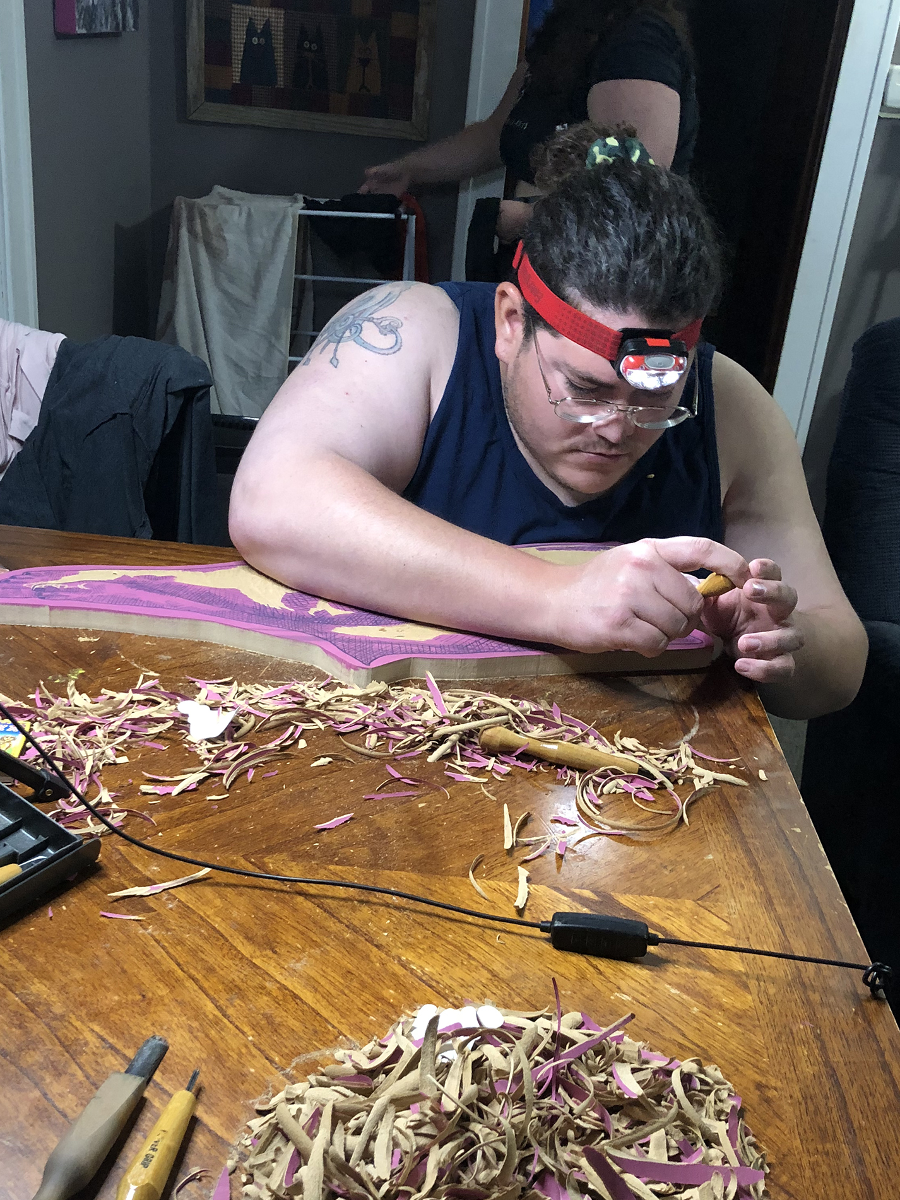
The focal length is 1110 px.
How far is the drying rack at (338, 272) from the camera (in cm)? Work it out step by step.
Endpoints: (302, 197), (301, 360)
Actual size ≈ 37.3 cm
Size in pixels = √((302 - 301)² + (360 - 197)²) = 163 px
Depth = focal length × actual size / size in pixels = 1110 × 37.3 / 163 = 254.0 cm
